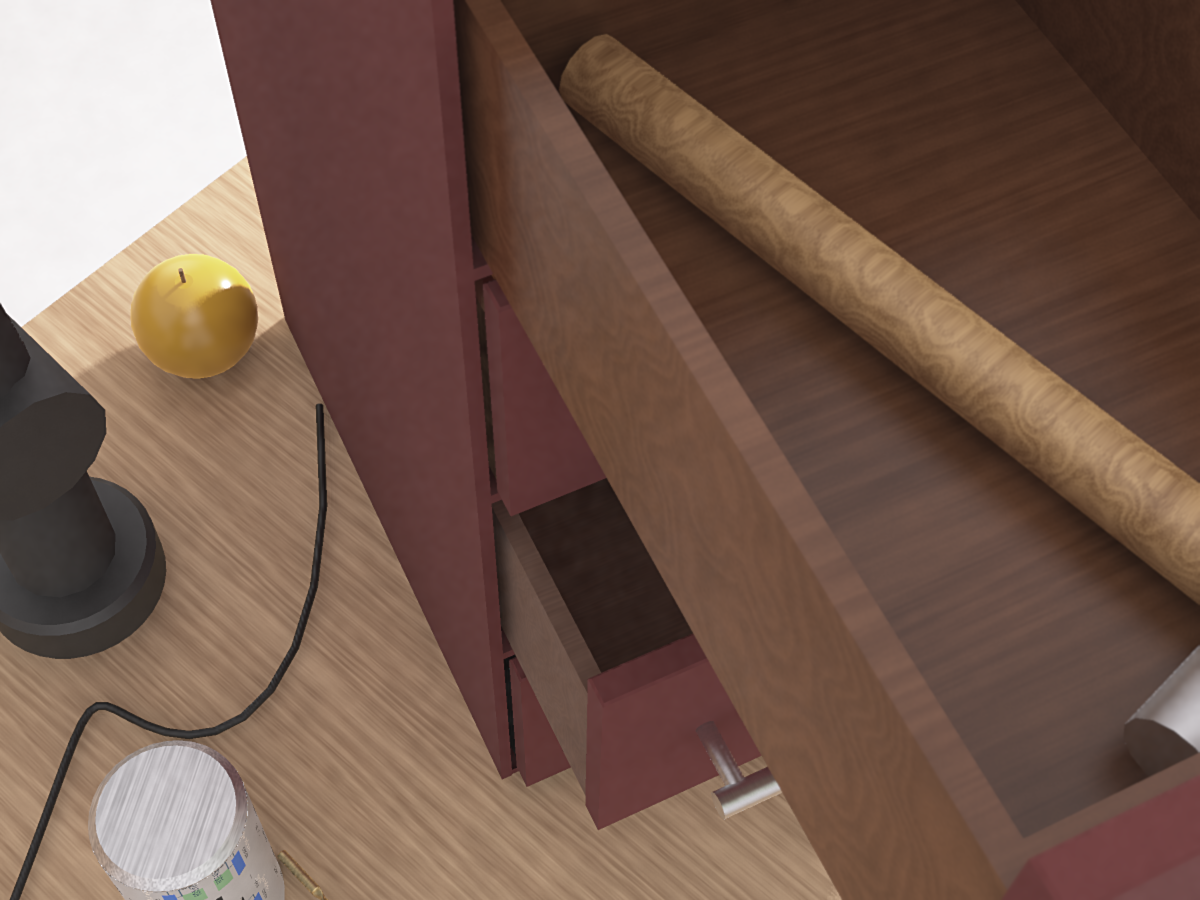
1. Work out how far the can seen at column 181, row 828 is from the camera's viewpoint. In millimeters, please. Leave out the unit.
725
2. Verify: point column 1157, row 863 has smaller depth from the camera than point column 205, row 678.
Yes
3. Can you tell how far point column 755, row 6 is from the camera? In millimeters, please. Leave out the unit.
568
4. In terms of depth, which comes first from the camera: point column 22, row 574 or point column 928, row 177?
point column 928, row 177
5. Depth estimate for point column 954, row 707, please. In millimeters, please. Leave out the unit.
447
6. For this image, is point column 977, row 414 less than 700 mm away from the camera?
Yes
